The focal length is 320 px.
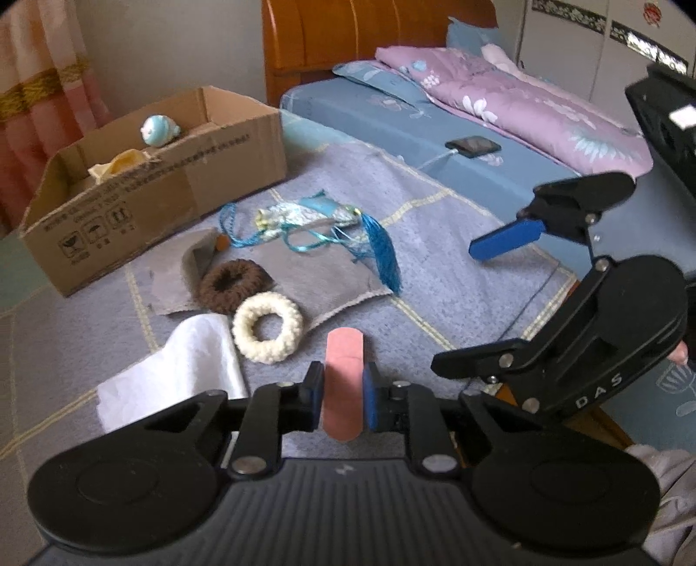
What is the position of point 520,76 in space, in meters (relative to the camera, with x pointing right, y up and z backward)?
(0.855, 1.049, -1.129)

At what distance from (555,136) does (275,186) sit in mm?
748

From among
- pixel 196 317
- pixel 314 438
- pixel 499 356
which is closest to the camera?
pixel 499 356

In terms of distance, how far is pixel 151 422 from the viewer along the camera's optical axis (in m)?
0.070

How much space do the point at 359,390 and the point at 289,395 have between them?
5.7cm

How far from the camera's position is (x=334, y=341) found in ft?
0.582

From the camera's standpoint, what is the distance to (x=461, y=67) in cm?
88.9

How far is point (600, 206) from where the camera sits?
0.134 m

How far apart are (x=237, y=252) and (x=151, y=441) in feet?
0.673

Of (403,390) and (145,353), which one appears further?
(145,353)

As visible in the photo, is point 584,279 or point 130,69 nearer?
point 584,279

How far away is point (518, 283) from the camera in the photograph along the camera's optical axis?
22.7cm

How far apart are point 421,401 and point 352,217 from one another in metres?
0.195

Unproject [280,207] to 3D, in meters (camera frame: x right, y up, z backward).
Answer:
(-0.052, 0.070, -0.254)

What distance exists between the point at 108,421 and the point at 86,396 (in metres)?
0.039

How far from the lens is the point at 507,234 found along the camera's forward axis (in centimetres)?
20.1

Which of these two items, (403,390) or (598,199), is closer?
(403,390)

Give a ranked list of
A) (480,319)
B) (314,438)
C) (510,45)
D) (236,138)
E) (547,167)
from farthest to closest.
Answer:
(510,45) → (547,167) → (236,138) → (480,319) → (314,438)

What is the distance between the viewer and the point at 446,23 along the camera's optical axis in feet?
3.882

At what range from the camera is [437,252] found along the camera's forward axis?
245mm

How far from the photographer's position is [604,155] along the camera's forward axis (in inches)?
21.23

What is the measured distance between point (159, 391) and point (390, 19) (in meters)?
1.556

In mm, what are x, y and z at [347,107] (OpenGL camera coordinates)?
(10, 538, -830)
